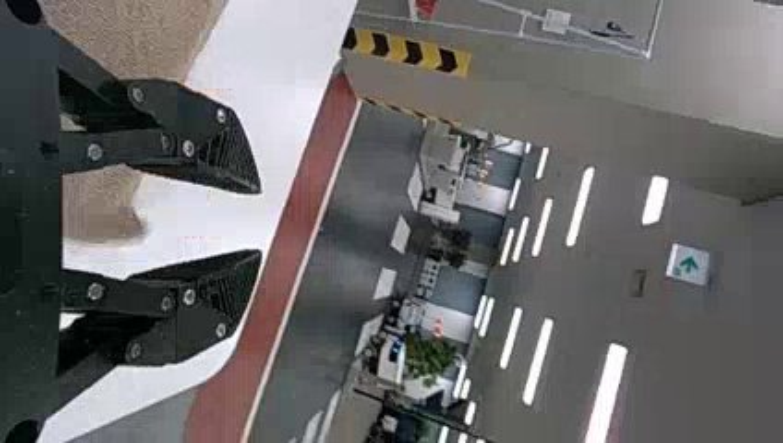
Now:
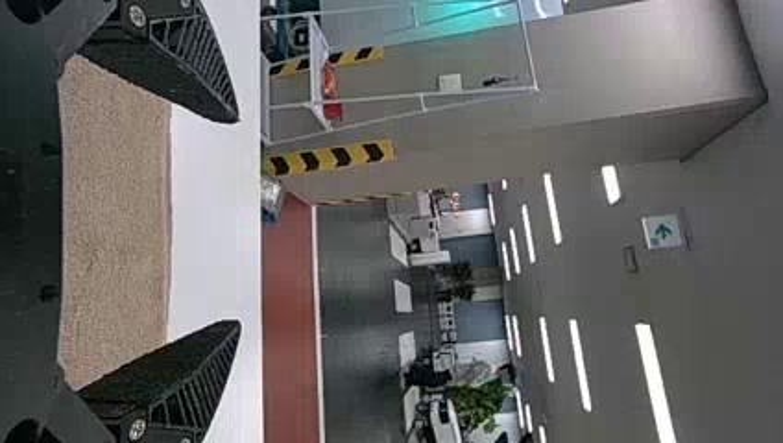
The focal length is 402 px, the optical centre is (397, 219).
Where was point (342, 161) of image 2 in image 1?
[412, 58]
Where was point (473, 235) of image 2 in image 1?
[486, 211]
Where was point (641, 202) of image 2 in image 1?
[678, 230]
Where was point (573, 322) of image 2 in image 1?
[549, 322]
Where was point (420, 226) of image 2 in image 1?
[443, 177]
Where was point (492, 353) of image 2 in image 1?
[456, 324]
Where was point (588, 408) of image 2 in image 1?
[527, 402]
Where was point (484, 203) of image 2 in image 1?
[510, 185]
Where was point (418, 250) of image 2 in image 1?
[431, 199]
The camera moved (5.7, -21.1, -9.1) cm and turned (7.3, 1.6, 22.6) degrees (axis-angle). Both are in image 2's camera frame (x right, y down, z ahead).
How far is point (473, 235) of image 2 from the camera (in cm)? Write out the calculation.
Match in image 1: (486, 211)
Lens distortion: small
Without the rotation = (486, 211) rotated by (-7.3, -1.6, -22.6) degrees = (475, 230)
Shift in y = 230 - 235 = -5 px, too small to triangulate
Depth ~ 1357.9 cm
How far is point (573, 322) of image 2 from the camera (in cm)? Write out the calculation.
Match in image 1: (549, 322)
Lens distortion: small
Without the rotation = (549, 322) rotated by (-7.3, -1.6, -22.6) degrees = (579, 309)
Shift in y = 309 - 322 = -13 px
Pixels from centre = 309 - 219 = 90 px
Depth = (focal length * move down - pixels from centre * move ahead) / shift = (402 * (-21.1) - 90 * (-9.1)) / (-13) = (-8482.2 - (-819)) / (-13) = -7663.2 / (-13) = 589.5 cm
